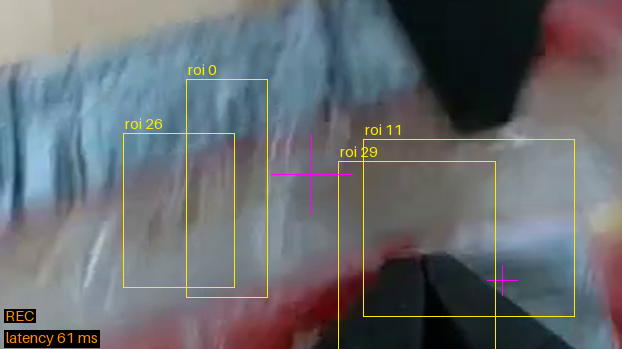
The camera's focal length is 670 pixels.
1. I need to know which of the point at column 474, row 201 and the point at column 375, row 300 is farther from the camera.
the point at column 474, row 201
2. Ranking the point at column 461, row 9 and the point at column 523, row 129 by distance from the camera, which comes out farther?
the point at column 523, row 129
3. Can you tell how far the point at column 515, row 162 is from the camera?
13.8 centimetres
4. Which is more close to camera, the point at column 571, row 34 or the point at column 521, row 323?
the point at column 521, row 323
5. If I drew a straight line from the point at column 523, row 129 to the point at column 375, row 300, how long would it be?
7.2 centimetres
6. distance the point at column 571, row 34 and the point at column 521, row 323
9.6 centimetres
